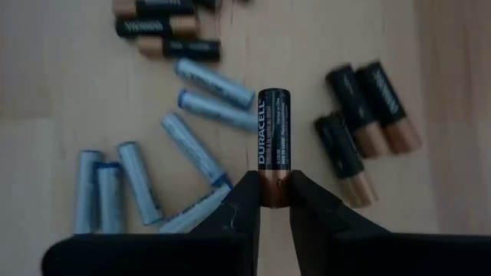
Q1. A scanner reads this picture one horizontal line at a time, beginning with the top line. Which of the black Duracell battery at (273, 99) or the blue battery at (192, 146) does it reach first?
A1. The black Duracell battery.

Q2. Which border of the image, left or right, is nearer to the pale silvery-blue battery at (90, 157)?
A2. Left.

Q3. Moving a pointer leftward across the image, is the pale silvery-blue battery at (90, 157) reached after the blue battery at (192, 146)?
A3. Yes.

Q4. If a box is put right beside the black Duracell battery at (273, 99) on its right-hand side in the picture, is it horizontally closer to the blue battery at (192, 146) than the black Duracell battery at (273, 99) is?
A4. No.

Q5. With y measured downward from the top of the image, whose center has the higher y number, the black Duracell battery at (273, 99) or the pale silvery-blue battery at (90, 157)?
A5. The pale silvery-blue battery.

